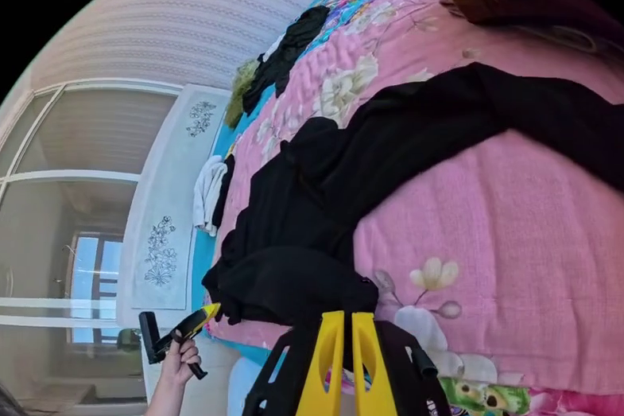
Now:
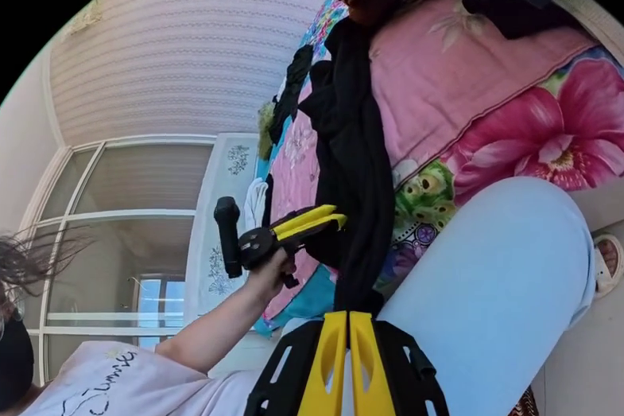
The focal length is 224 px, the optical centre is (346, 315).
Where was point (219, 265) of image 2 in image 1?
[159, 248]
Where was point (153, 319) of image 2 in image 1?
[86, 307]
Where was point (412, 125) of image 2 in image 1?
[524, 316]
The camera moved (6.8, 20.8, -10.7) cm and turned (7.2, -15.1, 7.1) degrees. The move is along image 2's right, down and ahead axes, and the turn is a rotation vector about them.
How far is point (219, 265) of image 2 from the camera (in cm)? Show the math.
Match in image 1: (159, 248)
Lens distortion: too large to triangulate
Depth ≈ 131.1 cm
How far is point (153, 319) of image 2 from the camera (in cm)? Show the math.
Match in image 1: (86, 307)
Lens distortion: too large to triangulate
Depth ≈ 118.8 cm
